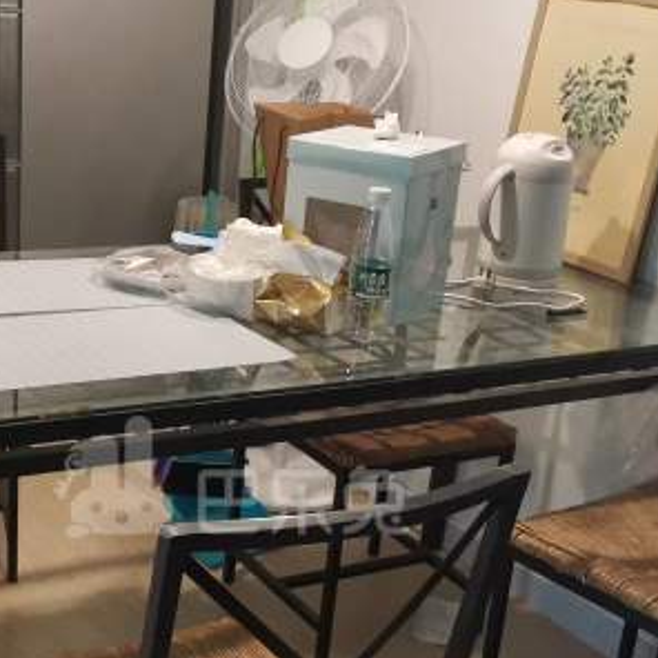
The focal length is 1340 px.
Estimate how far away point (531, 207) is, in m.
2.338
